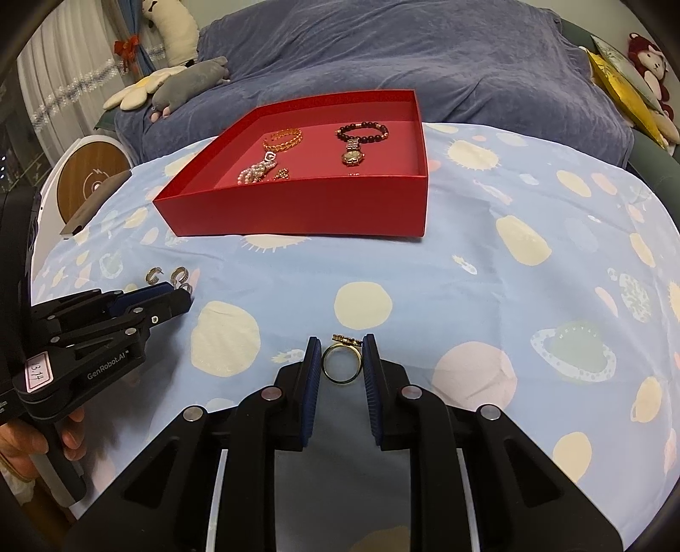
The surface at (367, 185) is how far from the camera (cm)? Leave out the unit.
14.9

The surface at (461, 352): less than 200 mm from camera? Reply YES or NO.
YES.

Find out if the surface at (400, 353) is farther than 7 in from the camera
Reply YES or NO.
NO.

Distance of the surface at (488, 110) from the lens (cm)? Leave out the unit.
55.6

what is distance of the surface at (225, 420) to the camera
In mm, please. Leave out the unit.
67

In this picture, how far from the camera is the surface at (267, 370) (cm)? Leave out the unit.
13.7

